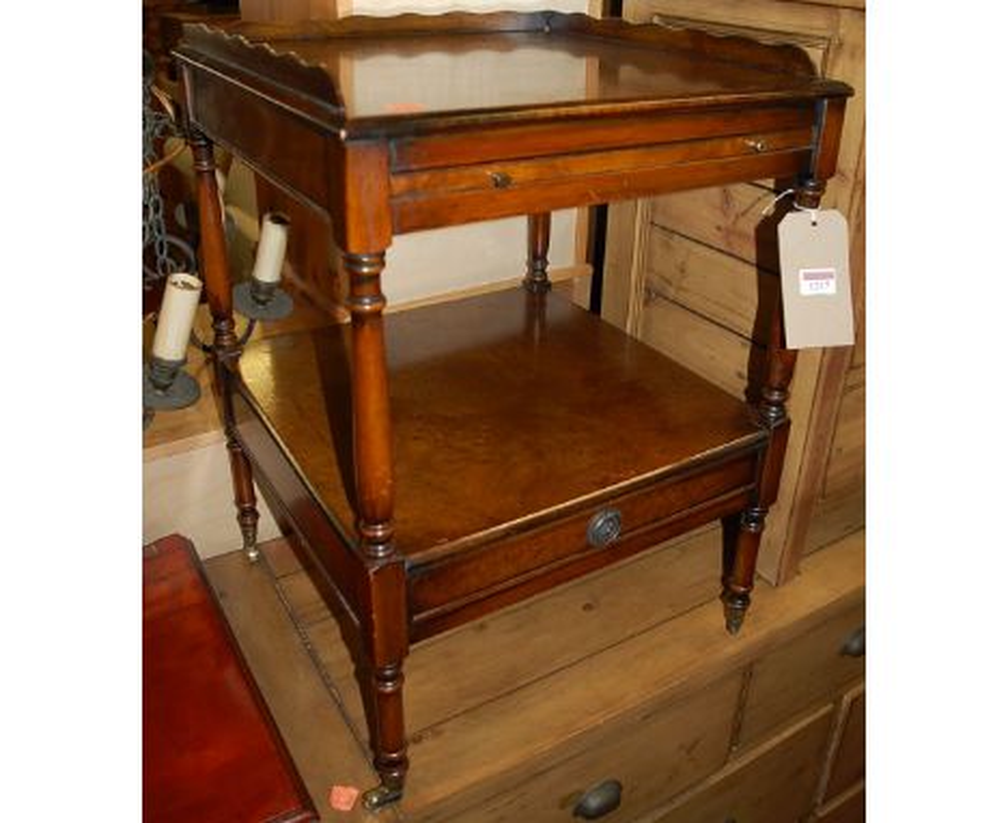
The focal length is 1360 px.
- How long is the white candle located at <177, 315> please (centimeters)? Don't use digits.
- nine centimetres
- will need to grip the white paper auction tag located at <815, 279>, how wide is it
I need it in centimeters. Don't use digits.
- six centimetres
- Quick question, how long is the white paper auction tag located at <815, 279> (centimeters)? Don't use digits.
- twelve centimetres
